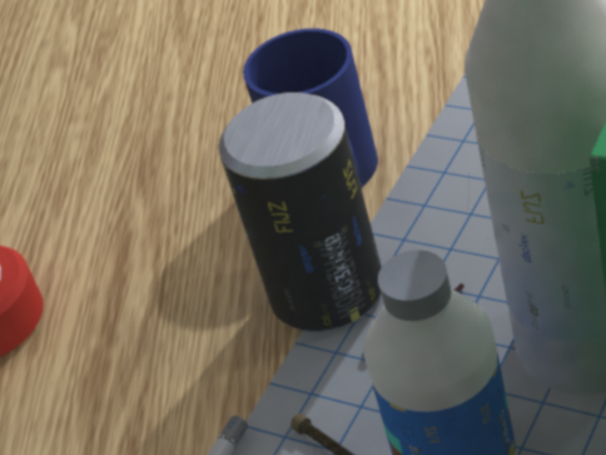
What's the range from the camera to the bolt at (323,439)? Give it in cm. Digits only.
74.6
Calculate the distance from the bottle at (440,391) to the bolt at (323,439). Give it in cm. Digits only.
12.4
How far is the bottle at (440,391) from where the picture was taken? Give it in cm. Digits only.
63.8
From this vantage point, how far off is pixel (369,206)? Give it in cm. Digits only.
88.0
